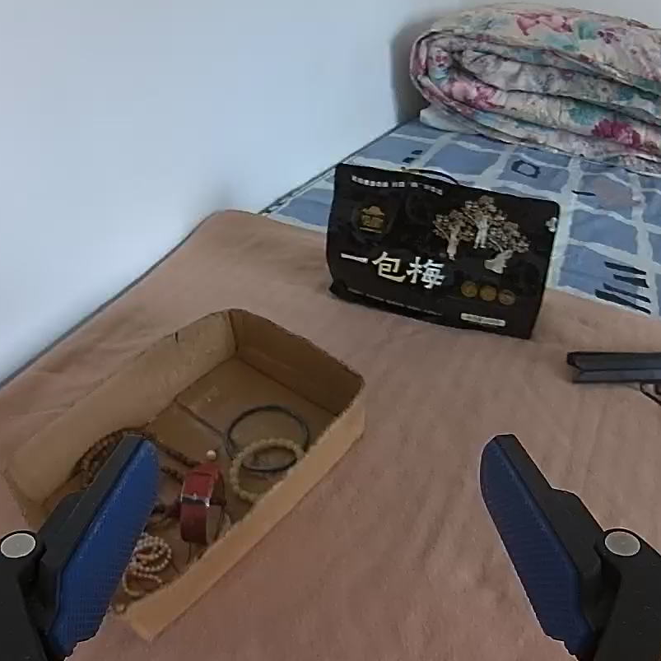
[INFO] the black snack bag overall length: 23.6 cm
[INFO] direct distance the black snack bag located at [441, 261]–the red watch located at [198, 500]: 33.5 cm
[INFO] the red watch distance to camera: 31.0 cm
